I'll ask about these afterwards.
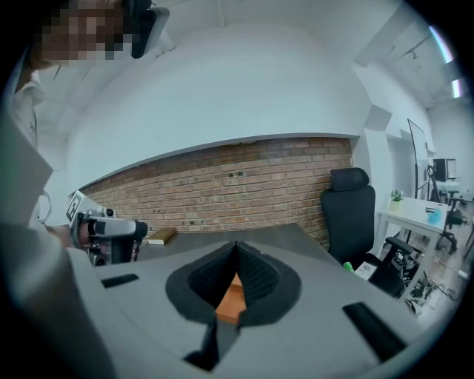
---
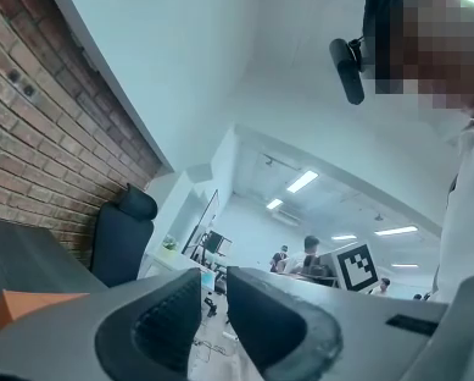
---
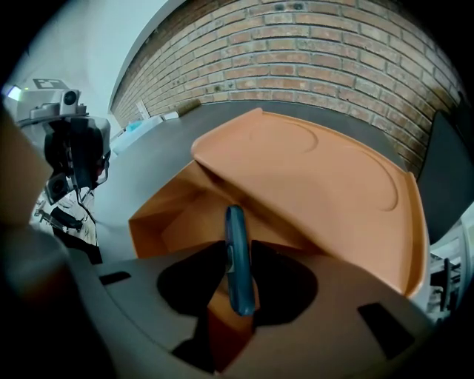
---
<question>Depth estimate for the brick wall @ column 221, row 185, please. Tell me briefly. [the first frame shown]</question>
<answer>About 840 mm from the camera.</answer>
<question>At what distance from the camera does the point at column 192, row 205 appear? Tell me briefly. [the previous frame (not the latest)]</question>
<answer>Estimated at 2317 mm.</answer>
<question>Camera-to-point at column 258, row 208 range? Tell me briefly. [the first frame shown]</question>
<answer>About 831 mm.</answer>
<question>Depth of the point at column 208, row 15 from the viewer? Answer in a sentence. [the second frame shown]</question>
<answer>The depth is 755 mm.</answer>
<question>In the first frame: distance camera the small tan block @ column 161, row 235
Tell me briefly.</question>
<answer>754 mm from the camera.</answer>
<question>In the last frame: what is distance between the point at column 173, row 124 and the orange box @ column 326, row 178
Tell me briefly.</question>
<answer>Approximately 660 mm.</answer>
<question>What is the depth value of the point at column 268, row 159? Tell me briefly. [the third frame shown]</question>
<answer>100 mm or so.</answer>
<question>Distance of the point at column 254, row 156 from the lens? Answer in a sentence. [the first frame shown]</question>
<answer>I'd estimate 801 mm.</answer>
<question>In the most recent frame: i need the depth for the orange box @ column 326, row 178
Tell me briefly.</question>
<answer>Approximately 77 mm.</answer>
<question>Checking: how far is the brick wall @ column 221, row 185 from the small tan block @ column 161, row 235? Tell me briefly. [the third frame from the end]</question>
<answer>Around 635 mm.</answer>
